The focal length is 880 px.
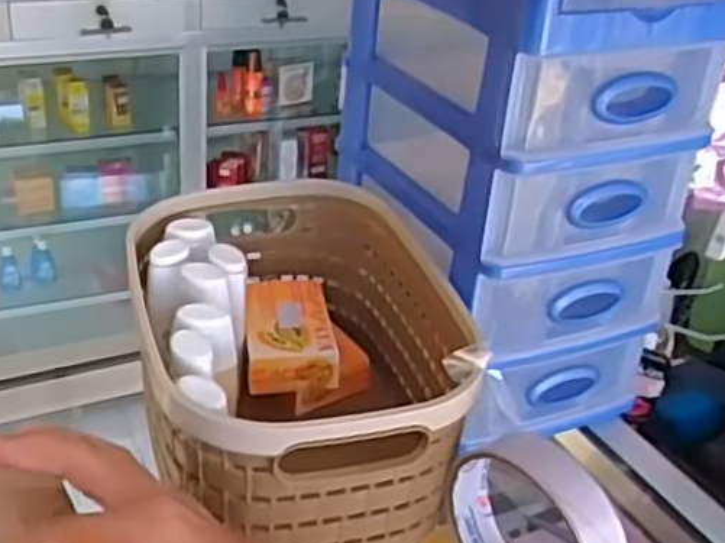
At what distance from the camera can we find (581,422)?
545 millimetres

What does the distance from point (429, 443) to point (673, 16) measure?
23.2 cm

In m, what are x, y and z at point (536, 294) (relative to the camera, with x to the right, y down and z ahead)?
(0.089, 0.011, 0.473)

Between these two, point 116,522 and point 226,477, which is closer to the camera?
point 116,522

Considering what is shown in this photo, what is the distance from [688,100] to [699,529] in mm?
221

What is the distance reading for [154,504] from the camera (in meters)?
0.308

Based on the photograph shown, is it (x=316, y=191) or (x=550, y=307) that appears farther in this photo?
(x=316, y=191)

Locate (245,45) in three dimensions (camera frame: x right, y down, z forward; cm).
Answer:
(-23.8, -45.9, 175.8)

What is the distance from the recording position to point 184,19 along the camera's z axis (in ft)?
5.378

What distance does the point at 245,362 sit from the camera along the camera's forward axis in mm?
492

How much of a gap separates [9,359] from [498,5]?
1.668m

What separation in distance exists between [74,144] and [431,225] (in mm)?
1462

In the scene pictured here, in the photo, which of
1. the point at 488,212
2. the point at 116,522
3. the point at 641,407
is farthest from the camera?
the point at 641,407

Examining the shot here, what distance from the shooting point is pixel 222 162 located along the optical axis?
187.8 centimetres

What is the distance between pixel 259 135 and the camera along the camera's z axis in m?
1.917

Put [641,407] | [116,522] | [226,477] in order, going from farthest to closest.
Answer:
1. [641,407]
2. [226,477]
3. [116,522]

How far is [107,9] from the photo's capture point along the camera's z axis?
5.183 ft

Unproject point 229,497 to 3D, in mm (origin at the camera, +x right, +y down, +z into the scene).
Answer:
(-59, 98, 389)

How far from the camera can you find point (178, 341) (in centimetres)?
41.4

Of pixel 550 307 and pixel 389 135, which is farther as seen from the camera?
pixel 389 135

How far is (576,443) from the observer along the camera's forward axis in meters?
0.546

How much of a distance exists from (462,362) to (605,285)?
131 mm

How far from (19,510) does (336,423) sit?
0.131m
